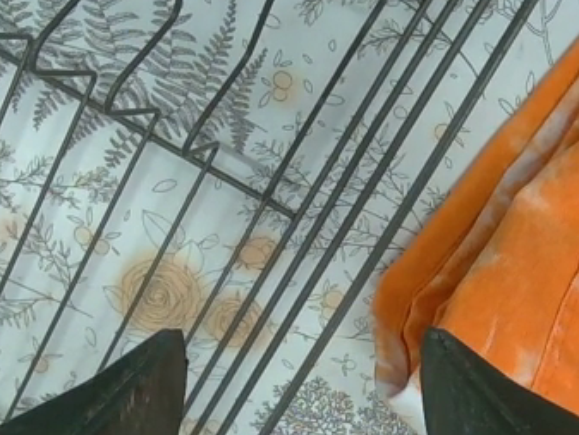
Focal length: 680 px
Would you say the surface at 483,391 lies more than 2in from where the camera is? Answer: yes
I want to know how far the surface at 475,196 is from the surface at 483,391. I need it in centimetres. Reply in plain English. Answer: A string stretched from the surface at 475,196 to the surface at 483,391 would measure 22.3cm.
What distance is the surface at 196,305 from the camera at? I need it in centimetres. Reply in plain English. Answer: The depth of the surface at 196,305 is 34.3cm.
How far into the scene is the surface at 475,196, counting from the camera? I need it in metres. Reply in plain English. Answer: The surface at 475,196 is at a depth of 0.315m.
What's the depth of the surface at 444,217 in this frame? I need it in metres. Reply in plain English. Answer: The surface at 444,217 is at a depth of 0.318m.
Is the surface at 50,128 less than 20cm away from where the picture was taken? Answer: no
